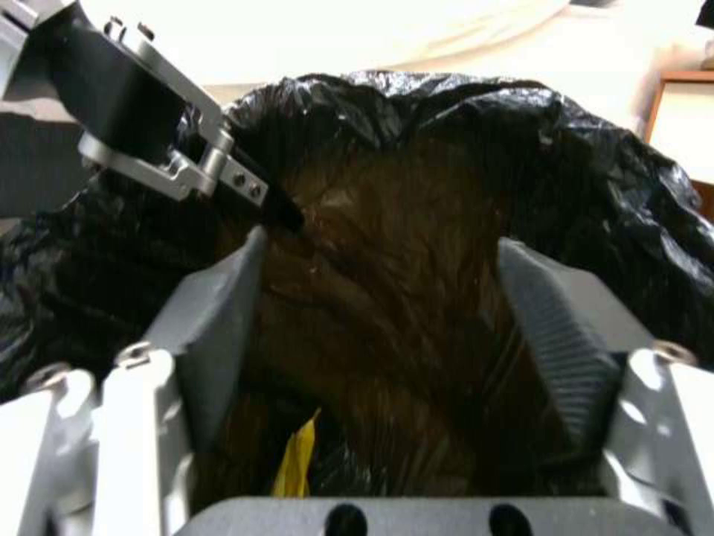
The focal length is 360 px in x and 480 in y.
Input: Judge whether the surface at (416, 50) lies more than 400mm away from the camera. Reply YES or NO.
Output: YES
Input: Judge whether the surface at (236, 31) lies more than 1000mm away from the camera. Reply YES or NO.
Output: NO
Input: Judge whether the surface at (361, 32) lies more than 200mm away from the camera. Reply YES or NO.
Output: YES
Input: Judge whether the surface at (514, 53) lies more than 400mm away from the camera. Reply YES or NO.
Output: YES
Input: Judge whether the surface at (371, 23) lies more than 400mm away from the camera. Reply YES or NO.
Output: YES
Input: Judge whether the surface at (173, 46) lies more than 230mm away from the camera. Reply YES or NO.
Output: YES
